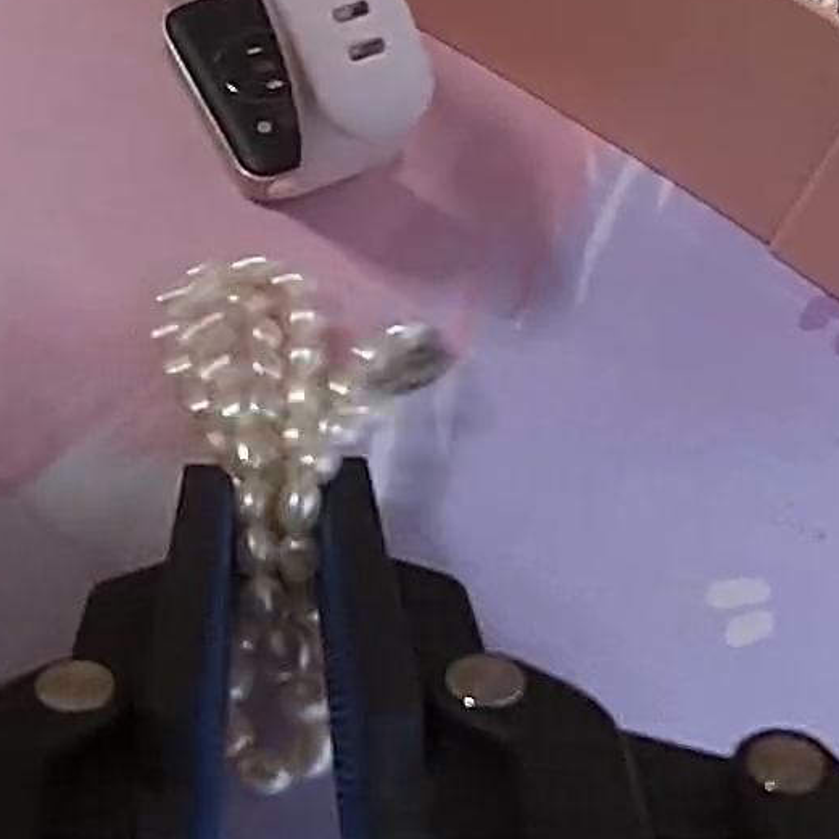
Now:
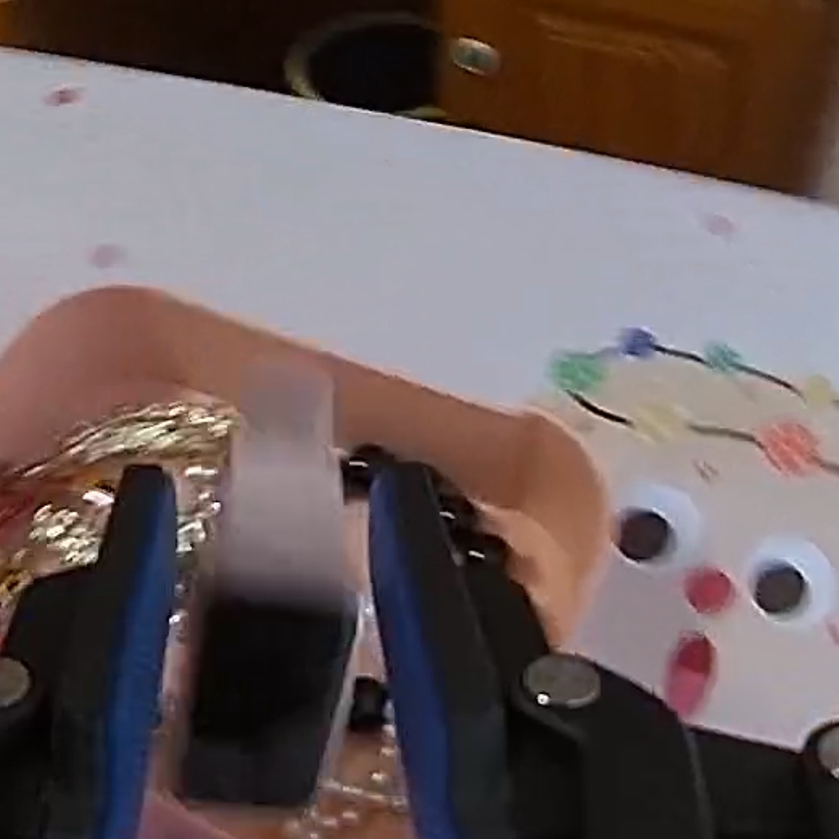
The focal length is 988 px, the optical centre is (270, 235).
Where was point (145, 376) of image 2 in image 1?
out of view
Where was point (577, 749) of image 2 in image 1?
on the gripper
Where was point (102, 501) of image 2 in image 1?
out of view
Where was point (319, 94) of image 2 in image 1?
out of view
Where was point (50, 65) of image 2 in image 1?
out of view
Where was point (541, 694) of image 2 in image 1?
on the gripper
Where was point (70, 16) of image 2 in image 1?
out of view
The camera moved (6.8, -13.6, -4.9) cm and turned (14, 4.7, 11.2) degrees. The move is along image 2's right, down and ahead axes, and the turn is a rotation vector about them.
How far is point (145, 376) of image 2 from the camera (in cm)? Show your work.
Match in image 1: out of view, so can't triangulate
Estimated depth ≈ 31.5 cm
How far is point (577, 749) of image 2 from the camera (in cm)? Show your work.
Match in image 1: it moves with the camera, so can't triangulate
Estimated depth ≈ 6.8 cm
